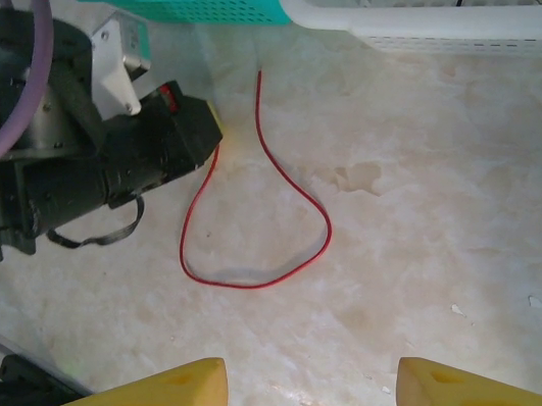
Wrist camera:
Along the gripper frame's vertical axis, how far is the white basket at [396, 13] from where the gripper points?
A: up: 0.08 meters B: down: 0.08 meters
A: up: 0.08 meters

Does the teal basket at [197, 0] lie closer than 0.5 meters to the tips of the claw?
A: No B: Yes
B: Yes

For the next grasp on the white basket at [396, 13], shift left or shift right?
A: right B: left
A: right

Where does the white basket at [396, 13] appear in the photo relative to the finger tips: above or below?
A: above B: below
A: above

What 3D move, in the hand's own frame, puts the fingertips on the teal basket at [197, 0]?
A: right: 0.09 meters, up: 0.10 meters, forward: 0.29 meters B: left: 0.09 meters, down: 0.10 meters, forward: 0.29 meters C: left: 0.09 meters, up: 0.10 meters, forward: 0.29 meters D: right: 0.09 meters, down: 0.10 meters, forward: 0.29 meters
C: left: 0.09 meters, up: 0.10 meters, forward: 0.29 meters

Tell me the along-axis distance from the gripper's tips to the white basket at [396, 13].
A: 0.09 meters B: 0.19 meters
B: 0.19 meters

